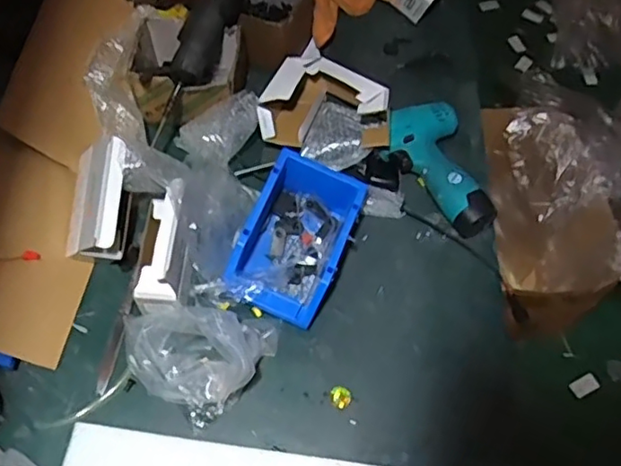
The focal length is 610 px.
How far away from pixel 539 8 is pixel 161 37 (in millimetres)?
1500

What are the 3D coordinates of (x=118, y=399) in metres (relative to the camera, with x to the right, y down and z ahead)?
(-0.214, 0.186, 0.673)

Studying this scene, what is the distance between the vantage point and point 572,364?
1.46 m

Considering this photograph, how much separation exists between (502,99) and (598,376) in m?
0.69

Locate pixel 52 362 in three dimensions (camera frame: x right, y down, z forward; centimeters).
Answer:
(-29.3, 14.7, 68.3)

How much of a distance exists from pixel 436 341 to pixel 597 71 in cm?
142.3

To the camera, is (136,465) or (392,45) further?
(392,45)

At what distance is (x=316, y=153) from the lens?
0.79 metres

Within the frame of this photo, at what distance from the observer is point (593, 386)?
1.42m

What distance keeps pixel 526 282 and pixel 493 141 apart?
37.4cm

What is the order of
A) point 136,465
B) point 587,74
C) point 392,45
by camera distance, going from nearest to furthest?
point 136,465, point 392,45, point 587,74

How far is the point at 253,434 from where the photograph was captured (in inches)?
25.75

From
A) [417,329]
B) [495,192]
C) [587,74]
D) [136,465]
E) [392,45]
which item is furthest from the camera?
[587,74]

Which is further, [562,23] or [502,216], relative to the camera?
[562,23]

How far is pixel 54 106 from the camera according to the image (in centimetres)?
75.9

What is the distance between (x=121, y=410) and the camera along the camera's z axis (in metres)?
0.67

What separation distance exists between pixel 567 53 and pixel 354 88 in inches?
50.09

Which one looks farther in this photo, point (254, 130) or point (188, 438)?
point (254, 130)

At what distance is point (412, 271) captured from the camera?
2.516 feet

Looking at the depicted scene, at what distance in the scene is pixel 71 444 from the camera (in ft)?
2.13

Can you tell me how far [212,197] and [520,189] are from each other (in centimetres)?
87.2

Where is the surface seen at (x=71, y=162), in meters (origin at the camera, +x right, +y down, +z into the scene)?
(-0.293, -0.087, 0.738)

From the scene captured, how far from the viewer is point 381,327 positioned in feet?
2.38
